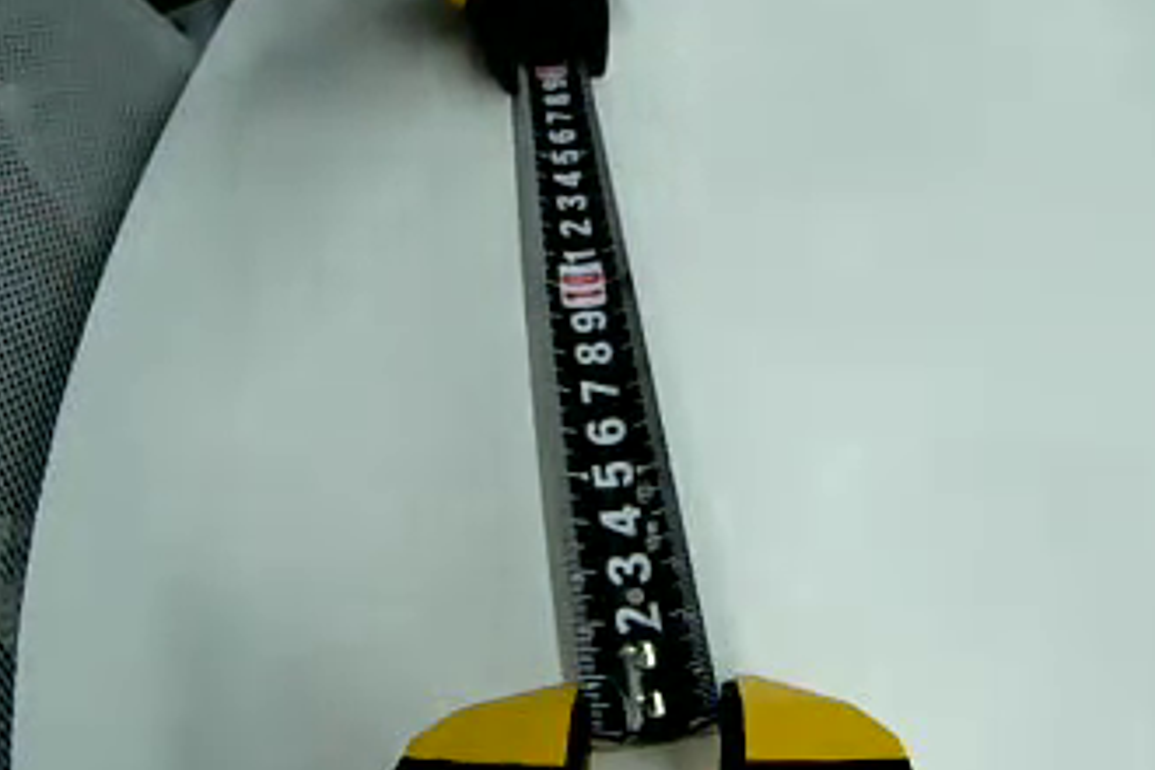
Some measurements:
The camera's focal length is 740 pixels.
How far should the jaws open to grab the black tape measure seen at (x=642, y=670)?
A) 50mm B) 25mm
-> B)
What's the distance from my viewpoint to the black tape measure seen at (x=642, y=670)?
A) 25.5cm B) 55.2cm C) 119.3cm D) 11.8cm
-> D)
